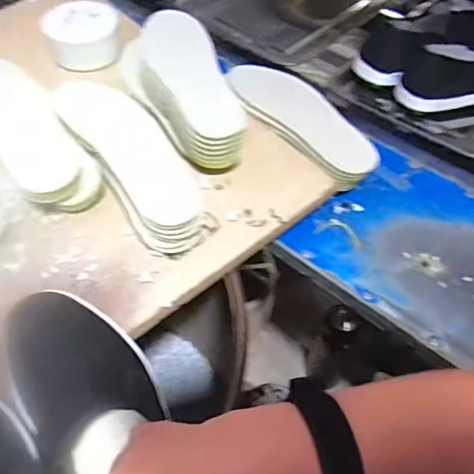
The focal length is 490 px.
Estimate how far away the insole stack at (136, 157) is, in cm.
58.8
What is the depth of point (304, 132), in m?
0.661
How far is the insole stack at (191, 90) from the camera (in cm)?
63.2
